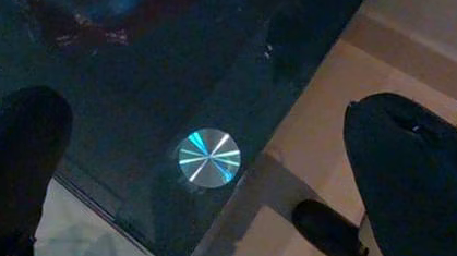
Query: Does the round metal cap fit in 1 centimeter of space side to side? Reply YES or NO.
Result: NO
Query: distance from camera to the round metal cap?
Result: The round metal cap lies at roughly 20.6 centimeters from the camera.
